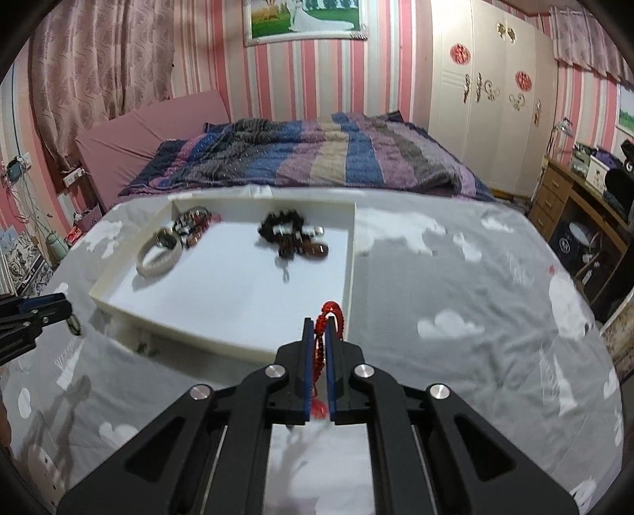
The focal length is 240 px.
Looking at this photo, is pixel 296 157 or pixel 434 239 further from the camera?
pixel 296 157

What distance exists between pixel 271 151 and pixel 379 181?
745 millimetres

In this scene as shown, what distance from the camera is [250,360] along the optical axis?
20.1 cm

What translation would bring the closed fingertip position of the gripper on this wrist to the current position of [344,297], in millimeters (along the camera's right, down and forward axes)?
(27, 2, 123)

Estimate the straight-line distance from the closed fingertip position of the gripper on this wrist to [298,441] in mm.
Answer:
110

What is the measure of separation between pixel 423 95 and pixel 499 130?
0.865 m

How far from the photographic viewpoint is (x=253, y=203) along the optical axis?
0.368 metres

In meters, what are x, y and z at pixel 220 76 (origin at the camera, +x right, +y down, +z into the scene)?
(-1.174, -2.213, 2.148)

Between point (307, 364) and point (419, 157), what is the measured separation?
1443 mm

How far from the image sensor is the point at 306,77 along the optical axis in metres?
2.160

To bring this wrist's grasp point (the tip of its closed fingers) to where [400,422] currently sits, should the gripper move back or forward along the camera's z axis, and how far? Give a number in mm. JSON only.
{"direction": "back", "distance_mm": 80}

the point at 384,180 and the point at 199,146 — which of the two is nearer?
the point at 384,180

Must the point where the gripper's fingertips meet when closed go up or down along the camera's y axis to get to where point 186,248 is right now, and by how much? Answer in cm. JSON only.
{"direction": "up", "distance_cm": 5.4}

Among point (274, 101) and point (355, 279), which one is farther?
point (274, 101)

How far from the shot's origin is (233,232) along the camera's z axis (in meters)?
0.356

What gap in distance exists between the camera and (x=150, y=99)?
53.43 inches

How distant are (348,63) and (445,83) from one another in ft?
3.553

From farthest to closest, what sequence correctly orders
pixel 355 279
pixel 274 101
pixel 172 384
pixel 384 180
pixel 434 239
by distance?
pixel 274 101 → pixel 384 180 → pixel 434 239 → pixel 355 279 → pixel 172 384

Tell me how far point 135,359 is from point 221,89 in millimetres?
3163

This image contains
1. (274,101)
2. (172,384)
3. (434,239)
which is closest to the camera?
(172,384)

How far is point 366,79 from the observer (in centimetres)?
211.5

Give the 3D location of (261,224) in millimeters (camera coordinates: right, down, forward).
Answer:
(-81, -51, 345)

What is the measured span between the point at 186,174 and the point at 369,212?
1243 millimetres

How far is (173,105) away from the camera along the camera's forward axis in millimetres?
1595

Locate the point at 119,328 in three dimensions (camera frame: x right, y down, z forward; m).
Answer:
(-0.248, 0.085, 0.221)

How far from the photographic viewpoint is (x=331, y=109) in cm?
240.9

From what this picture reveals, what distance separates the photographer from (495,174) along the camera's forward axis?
200.6 cm
